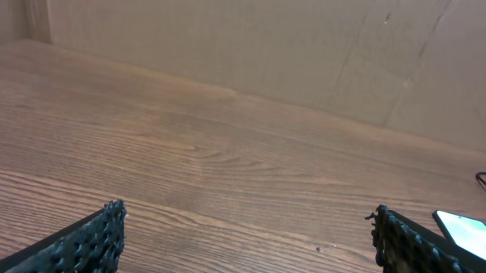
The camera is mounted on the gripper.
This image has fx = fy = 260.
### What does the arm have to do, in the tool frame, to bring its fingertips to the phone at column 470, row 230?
The gripper should go 11.8 inches right, 8.3 inches down and 7.4 inches forward.

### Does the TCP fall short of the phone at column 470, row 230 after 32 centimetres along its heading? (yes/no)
No

